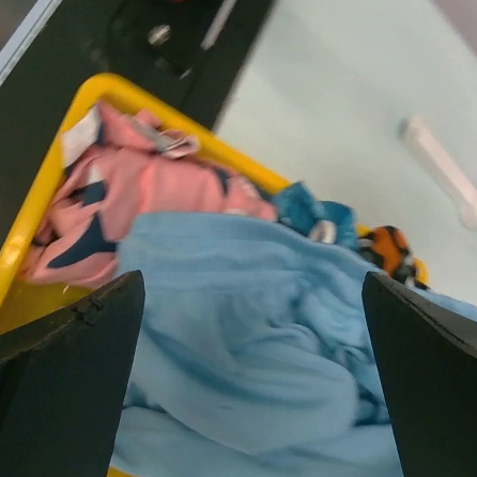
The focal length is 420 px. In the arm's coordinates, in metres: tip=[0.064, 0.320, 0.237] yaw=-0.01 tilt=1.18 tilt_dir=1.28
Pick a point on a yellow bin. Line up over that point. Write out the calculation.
Yellow bin: pixel (31, 304)
Going straight down, the gripper lands at: (153, 293)
Error right in the image: about -0.050 m
Error up in the image: about -0.004 m
Image right, in the arm's axes = (cos(yaw), sin(yaw)) = (cos(-0.01), sin(-0.01)) = (1.000, -0.010)
Image up, in the arm's axes = (-sin(yaw), cos(yaw)) = (0.010, 1.000)
Move = error right * image right + error up * image up = -0.050 * (1.000, -0.010) + (-0.004) * (0.010, 1.000) = (-0.050, -0.004) m
Goal = tip + move = (0.064, 0.320) + (-0.050, -0.004) = (0.014, 0.316) m
Length of the move = sqrt((-0.050)^2 + (-0.004)^2) = 0.050 m
Lined up before moving (within 0.02 m)? 0.050 >= 0.02, so no
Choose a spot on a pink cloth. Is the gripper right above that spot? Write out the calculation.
Pink cloth: pixel (119, 181)
Going straight down, the gripper lands at: (153, 293)
Error right in the image: about -0.016 m
Error up in the image: about 0.069 m
Image right, in the arm's axes = (cos(yaw), sin(yaw)) = (cos(-0.01), sin(-0.01)) = (1.000, -0.010)
Image up, in the arm's axes = (-sin(yaw), cos(yaw)) = (0.010, 1.000)
Move = error right * image right + error up * image up = -0.016 * (1.000, -0.010) + 0.069 * (0.010, 1.000) = (-0.015, 0.069) m
Goal = tip + move = (0.064, 0.320) + (-0.015, 0.069) = (0.049, 0.389) m
Length of the move = sqrt((-0.015)^2 + 0.069^2) = 0.071 m
Lined up (within 0.02 m)? 0.071 >= 0.02, so no
